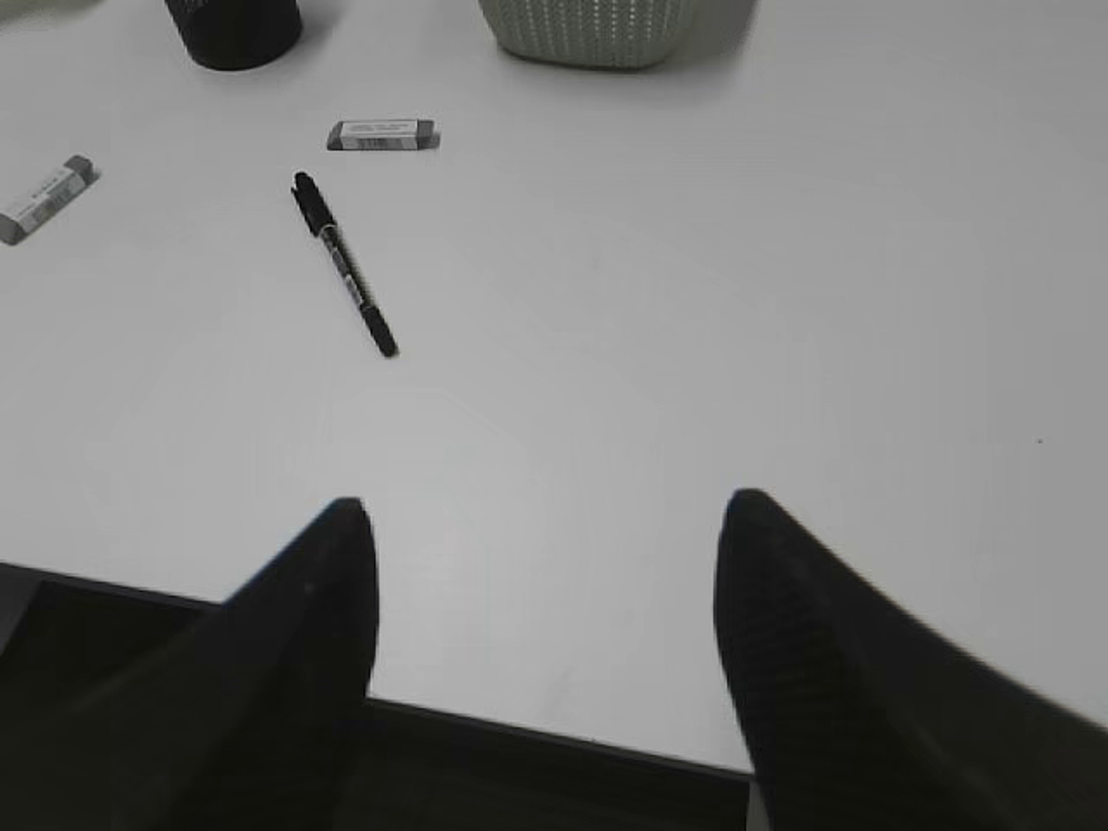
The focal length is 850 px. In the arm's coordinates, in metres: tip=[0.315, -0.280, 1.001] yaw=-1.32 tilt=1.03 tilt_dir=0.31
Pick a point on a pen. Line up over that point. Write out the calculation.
Pen: pixel (345, 265)
Spot straight below the gripper: (598, 805)
Offset right in the image ≈ -0.118 m
Offset up in the image ≈ 0.253 m
Image right, in the arm's axes = (cos(yaw), sin(yaw)) = (cos(-1.32), sin(-1.32)) = (0.248, -0.969)
Image up, in the arm's axes = (-sin(yaw), cos(yaw)) = (0.969, 0.248)
Move = offset right · image right + offset up · image up = -0.118 · (0.248, -0.969) + 0.253 · (0.969, 0.248) = (0.216, 0.177) m
Target = tip + move = (0.315, -0.280) + (0.216, 0.177) = (0.531, -0.103) m
Length of the move = √(0.216² + 0.177²) = 0.279 m
Lined up before moving (within 0.02 m)? 0.279 ≥ 0.02, so no
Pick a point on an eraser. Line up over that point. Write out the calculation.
Eraser: pixel (383, 132)
Spot straight below the gripper: (598, 805)
Offset right in the image ≈ -0.108 m
Offset up in the image ≈ 0.353 m
Image right, in the arm's axes = (cos(yaw), sin(yaw)) = (cos(-1.32), sin(-1.32)) = (0.248, -0.969)
Image up, in the arm's axes = (-sin(yaw), cos(yaw)) = (0.969, 0.248)
Move = offset right · image right + offset up · image up = -0.108 · (0.248, -0.969) + 0.353 · (0.969, 0.248) = (0.315, 0.192) m
Target = tip + move = (0.315, -0.280) + (0.315, 0.192) = (0.630, -0.088) m
Length of the move = √(0.315² + 0.192²) = 0.369 m
Lined up before moving (within 0.02 m)? 0.369 ≥ 0.02, so no
